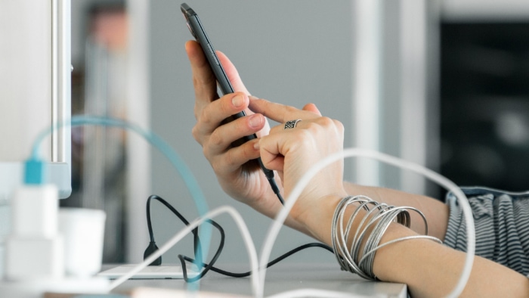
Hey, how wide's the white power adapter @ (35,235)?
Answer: Approximately 45 mm
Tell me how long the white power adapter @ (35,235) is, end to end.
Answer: Approximately 83 mm
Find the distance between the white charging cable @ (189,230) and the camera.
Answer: Approximately 946 mm
